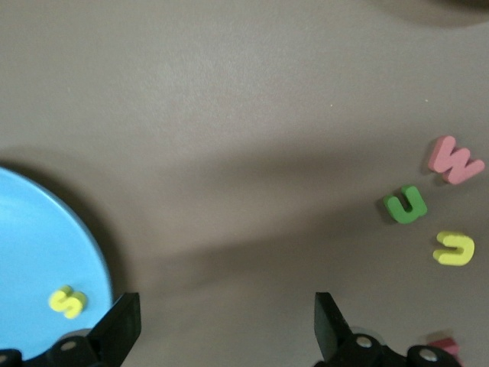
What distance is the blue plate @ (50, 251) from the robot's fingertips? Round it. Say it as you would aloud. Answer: Fifteen centimetres.
